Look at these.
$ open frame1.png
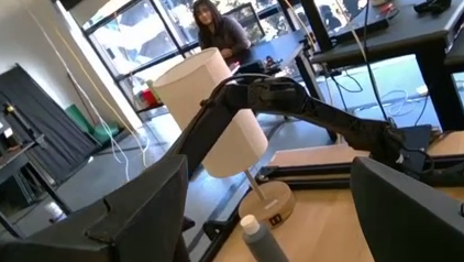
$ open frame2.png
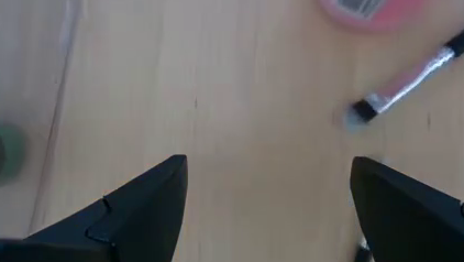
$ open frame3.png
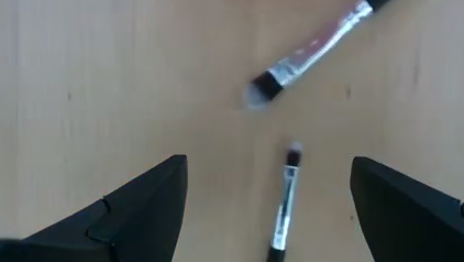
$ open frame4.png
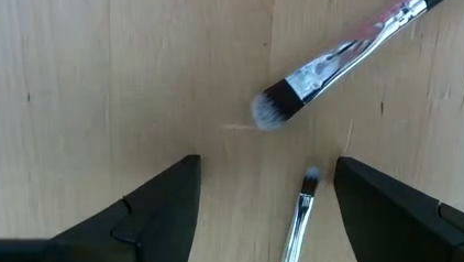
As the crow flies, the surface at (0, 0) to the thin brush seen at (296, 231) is 0.3 ft.
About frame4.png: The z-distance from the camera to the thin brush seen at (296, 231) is 0.4 ft.
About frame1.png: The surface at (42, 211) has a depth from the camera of 13.7 ft.
